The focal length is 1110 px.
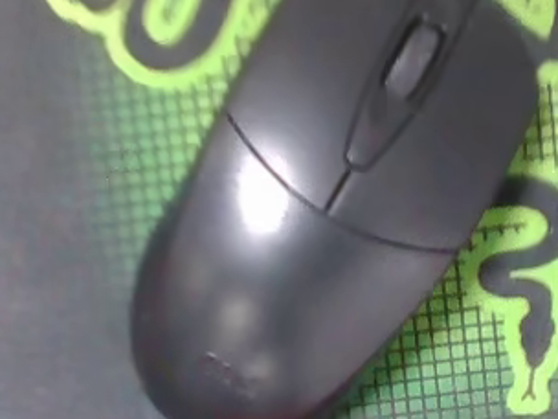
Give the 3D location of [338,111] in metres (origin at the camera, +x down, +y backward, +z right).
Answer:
(-0.019, -0.217, 0.012)

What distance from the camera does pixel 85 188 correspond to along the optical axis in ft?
0.820

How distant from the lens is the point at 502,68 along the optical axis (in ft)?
0.747

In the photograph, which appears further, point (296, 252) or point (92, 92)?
point (92, 92)

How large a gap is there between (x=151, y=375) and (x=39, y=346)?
31mm

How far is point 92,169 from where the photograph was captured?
0.819 feet

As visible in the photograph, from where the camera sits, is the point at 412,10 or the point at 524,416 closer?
the point at 412,10

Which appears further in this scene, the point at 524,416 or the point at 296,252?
the point at 524,416

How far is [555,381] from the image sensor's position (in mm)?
255

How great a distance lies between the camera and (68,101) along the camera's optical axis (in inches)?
9.79

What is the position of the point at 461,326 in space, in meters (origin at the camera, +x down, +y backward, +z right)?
(0.027, -0.253, 0.042)

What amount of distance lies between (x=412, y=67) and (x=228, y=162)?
41mm

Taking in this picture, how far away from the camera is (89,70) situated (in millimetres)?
248

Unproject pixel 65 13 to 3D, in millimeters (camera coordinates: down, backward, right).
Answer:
(-42, -248, -46)

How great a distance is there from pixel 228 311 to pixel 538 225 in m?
0.078

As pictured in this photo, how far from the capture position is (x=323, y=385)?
0.226m

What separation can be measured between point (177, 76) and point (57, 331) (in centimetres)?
6.3

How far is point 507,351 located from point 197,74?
3.71 inches

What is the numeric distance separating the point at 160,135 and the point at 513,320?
0.090m

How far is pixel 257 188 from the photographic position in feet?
0.709

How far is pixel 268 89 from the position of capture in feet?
0.718
